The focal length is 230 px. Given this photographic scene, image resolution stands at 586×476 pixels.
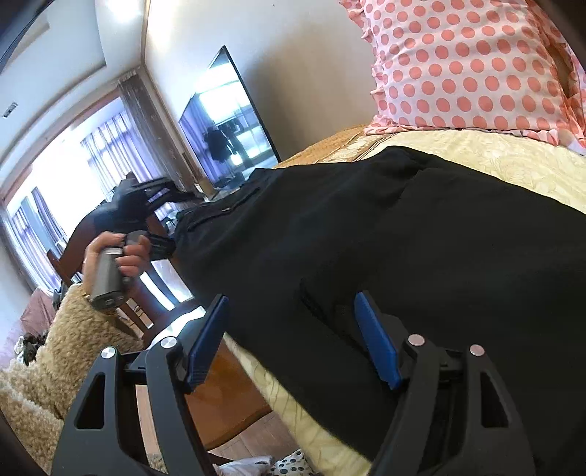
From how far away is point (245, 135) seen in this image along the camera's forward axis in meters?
0.928

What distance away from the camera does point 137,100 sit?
1.982m

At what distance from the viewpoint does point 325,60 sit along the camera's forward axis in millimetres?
562

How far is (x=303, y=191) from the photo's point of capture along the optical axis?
0.286 metres

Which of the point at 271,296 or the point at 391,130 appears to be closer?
the point at 271,296

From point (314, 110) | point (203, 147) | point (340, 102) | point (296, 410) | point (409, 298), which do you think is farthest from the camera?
point (203, 147)

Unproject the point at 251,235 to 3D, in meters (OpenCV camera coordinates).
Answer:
(-0.046, -0.004, 0.249)

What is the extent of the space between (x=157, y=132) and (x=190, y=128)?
4.851 feet

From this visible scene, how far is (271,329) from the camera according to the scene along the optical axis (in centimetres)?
14.0

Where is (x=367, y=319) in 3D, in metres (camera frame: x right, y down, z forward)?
(0.033, 0.036, 0.093)

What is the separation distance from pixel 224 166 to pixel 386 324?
1513 millimetres

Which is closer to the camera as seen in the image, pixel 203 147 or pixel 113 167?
pixel 203 147

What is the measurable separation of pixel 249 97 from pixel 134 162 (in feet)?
8.936

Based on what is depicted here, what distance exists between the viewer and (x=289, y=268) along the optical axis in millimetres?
182

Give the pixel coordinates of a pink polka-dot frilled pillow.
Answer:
(458,66)

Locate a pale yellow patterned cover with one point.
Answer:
[494, 161]

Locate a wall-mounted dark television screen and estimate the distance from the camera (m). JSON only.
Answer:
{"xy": [227, 121], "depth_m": 0.969}

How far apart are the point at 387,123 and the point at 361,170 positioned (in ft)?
1.037

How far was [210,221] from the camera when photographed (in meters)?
0.313

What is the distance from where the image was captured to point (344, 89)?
596 mm
